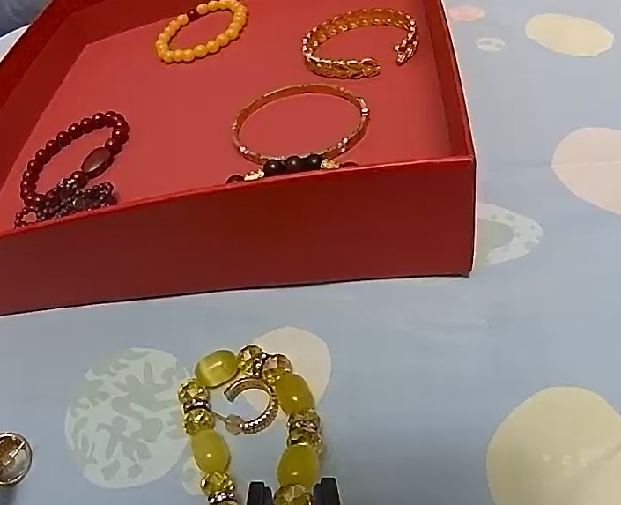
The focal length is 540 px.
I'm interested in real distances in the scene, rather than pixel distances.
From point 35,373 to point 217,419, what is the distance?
3.29 inches

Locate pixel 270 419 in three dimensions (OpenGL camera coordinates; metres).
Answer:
(-0.012, -0.049, -0.156)

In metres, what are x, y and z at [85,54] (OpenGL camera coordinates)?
(-0.157, 0.150, -0.353)

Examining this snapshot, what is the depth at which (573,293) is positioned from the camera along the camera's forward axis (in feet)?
0.52

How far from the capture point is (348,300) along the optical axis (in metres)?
0.18

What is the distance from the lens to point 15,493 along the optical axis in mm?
158

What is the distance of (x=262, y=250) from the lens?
0.17 metres

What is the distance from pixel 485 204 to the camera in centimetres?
18.8

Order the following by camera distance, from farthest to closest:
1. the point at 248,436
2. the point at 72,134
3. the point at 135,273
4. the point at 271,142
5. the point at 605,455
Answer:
the point at 72,134 > the point at 271,142 > the point at 135,273 > the point at 248,436 > the point at 605,455

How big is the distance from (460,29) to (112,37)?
0.781 feet

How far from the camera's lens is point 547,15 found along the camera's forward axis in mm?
264

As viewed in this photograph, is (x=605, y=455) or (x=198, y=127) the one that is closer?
(x=605, y=455)

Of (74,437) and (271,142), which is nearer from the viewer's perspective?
(74,437)

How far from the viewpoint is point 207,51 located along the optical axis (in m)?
0.30

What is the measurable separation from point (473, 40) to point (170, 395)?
22.0 cm

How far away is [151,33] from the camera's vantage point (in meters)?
0.34

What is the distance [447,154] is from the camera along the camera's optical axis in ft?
0.68

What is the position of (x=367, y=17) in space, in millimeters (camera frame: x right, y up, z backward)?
(31, 130, -279)

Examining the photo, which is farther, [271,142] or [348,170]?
[271,142]

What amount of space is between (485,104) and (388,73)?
0.05 meters

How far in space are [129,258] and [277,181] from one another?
63mm

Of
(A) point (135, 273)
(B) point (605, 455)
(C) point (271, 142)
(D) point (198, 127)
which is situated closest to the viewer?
(B) point (605, 455)

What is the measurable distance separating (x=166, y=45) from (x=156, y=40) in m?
0.02
